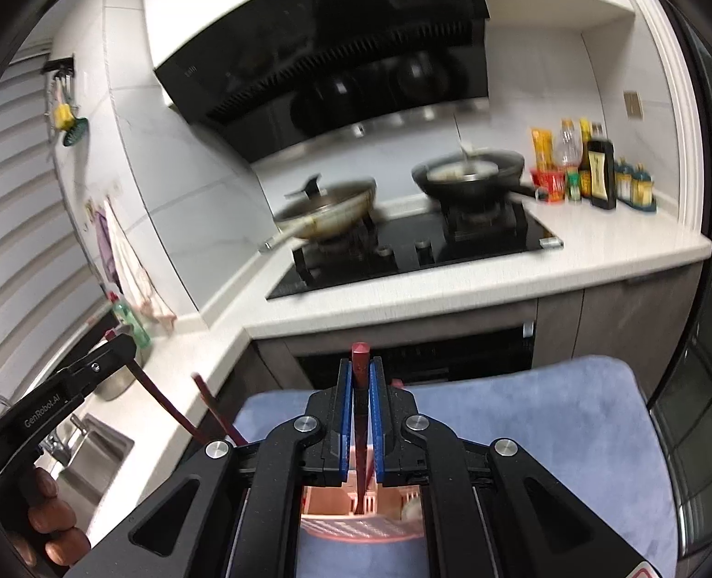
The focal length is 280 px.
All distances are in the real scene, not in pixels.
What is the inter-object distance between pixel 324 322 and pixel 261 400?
21.4 cm

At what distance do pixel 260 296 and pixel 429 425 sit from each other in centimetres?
77.5

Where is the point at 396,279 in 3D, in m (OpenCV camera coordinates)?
(0.090, -0.022, 0.630)

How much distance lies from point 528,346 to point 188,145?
1104 millimetres

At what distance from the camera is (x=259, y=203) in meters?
1.058

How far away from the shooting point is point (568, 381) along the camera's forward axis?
31.9 centimetres

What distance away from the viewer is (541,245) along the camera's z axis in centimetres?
54.1

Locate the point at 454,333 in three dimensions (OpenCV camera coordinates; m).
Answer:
(0.212, 0.096, 0.583)

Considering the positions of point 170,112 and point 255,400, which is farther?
point 170,112

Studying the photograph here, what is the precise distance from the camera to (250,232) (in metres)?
0.985

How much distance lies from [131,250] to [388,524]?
84.9 cm

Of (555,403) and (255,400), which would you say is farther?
(255,400)

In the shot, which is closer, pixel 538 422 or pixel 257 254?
pixel 538 422

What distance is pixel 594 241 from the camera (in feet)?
1.627

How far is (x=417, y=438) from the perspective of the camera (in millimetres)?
69

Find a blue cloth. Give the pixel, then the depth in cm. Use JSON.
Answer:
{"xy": [522, 426], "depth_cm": 30.0}

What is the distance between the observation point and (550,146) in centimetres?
75.5

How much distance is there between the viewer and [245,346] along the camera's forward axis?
2.162 feet
